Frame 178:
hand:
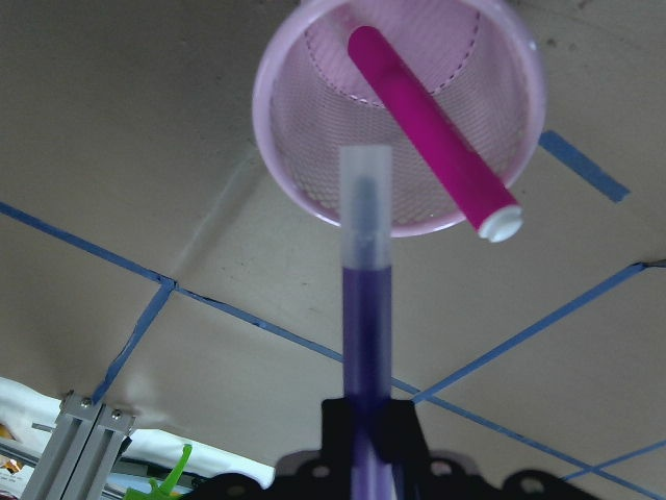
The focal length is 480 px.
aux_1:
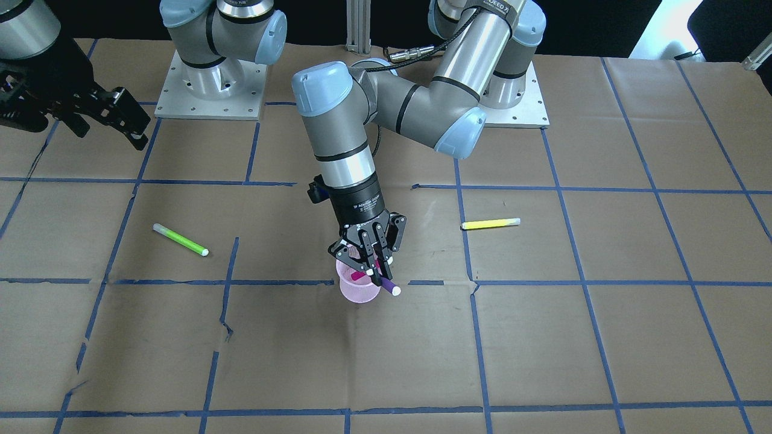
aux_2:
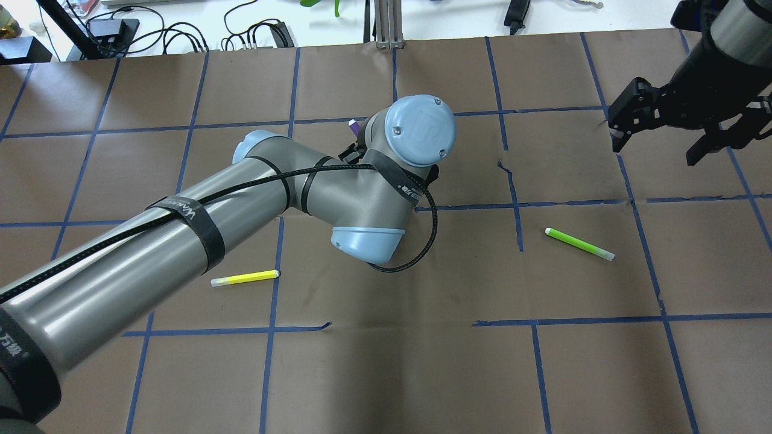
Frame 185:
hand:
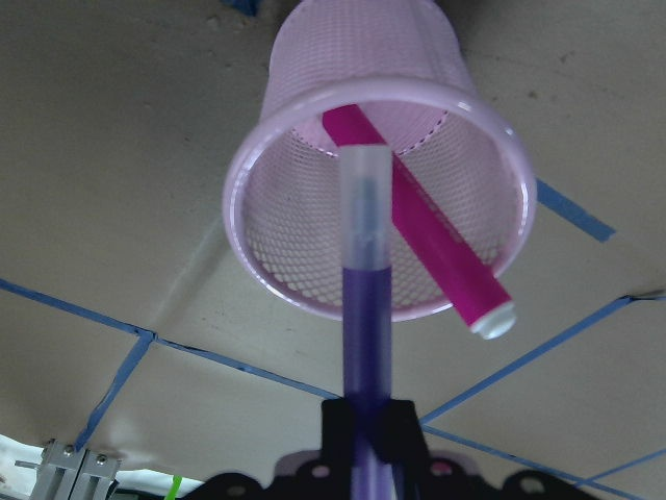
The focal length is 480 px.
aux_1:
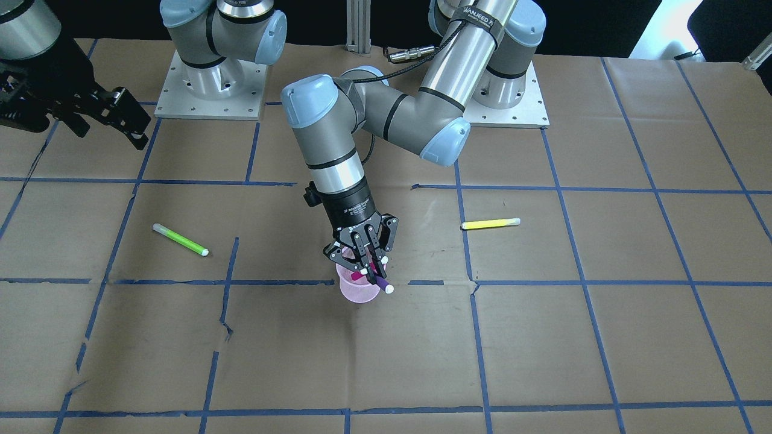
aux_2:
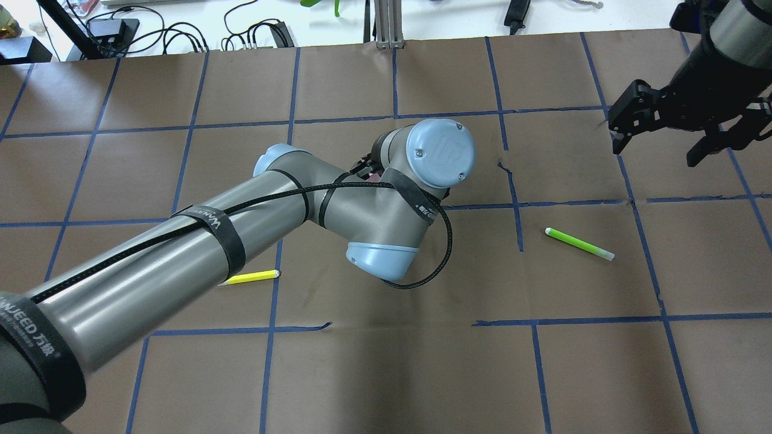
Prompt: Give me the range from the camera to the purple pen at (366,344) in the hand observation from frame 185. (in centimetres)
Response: roughly 14.4 cm

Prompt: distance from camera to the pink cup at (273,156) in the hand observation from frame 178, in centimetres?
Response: roughly 16.3 cm

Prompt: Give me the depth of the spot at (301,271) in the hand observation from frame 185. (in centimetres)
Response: roughly 17.2 cm

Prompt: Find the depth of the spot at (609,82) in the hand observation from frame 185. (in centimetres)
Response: roughly 21.1 cm

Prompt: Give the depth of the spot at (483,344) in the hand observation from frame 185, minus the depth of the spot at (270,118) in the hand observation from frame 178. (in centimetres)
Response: 19.2 cm

